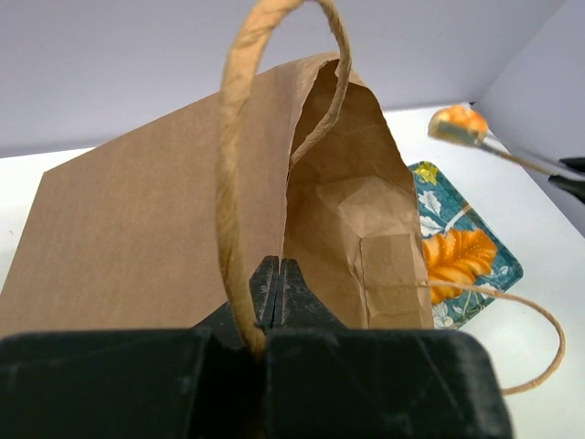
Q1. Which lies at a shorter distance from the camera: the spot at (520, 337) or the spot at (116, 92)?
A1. The spot at (116, 92).

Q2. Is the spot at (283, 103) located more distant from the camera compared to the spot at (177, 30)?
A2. No.

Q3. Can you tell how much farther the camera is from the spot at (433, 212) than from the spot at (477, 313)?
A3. 8.9 centimeters.

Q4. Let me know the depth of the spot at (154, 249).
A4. 19.4 centimeters.

